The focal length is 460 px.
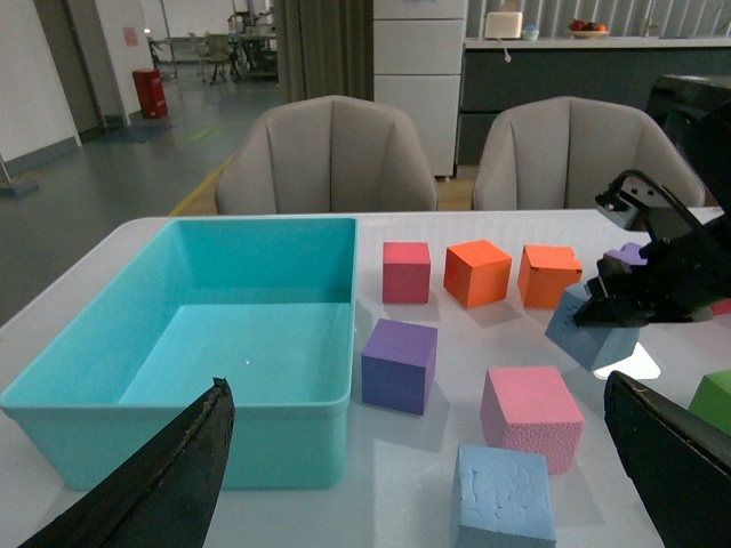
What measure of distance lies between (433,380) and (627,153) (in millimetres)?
870

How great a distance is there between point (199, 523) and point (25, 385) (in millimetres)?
322

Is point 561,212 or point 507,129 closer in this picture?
point 561,212

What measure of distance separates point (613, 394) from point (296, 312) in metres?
0.50

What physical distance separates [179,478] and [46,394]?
0.34m

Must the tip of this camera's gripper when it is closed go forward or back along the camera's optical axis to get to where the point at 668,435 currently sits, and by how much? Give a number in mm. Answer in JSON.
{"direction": "back", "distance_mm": 22}

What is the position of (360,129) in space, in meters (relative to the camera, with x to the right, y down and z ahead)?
(-0.011, -0.340, 1.023)

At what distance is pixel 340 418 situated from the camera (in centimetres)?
30.9

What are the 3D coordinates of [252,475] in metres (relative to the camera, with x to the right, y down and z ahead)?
(-0.085, 0.147, 0.344)

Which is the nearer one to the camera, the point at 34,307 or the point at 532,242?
the point at 34,307

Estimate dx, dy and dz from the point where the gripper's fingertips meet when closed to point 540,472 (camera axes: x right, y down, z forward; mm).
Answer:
(107, 105, 197)

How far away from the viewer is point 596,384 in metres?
0.46

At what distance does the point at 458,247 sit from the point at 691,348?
283mm

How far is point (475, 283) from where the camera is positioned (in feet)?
1.83

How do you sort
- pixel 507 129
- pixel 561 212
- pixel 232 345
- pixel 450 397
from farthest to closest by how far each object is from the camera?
pixel 507 129 > pixel 561 212 > pixel 232 345 > pixel 450 397

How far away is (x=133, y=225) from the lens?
0.85 meters

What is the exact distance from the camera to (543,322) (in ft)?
1.81

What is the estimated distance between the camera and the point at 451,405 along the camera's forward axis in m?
0.44

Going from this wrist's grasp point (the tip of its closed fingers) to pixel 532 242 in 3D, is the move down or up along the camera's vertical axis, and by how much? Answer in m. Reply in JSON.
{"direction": "up", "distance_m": 0.085}

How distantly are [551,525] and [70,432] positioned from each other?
1.041 feet

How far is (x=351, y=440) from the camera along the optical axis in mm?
402

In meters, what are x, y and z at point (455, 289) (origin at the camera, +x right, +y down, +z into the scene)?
(0.116, 0.011, 0.590)

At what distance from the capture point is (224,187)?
3.150 ft

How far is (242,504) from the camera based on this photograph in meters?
0.35

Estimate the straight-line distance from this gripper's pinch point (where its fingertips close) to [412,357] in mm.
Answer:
301

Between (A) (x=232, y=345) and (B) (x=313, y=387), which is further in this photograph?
(A) (x=232, y=345)

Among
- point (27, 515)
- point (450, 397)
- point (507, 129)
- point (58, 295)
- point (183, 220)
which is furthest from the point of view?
point (507, 129)
